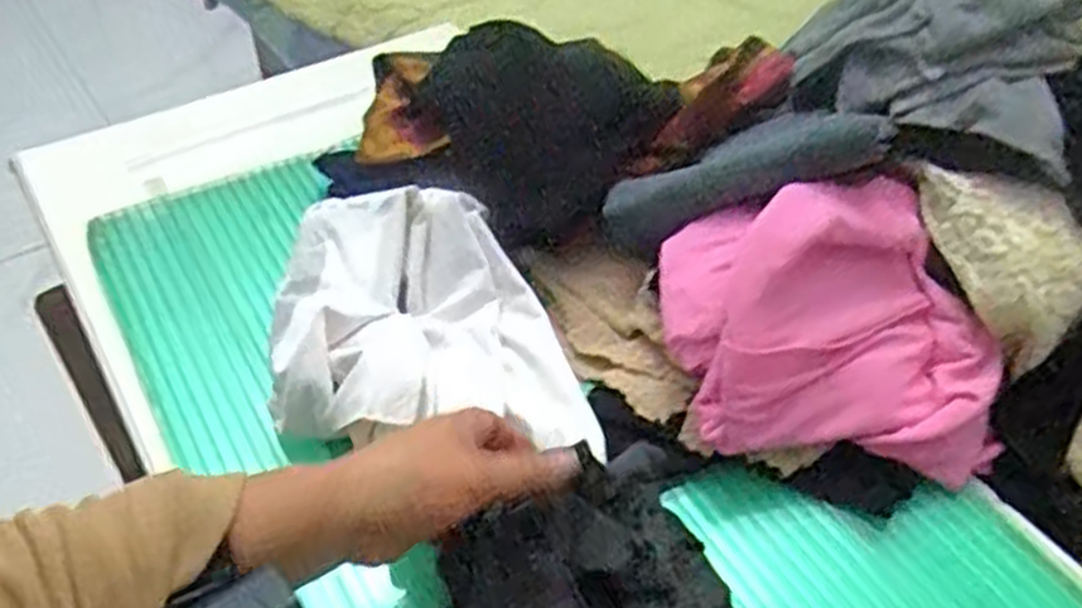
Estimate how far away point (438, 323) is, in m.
0.589
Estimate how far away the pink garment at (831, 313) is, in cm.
57.3
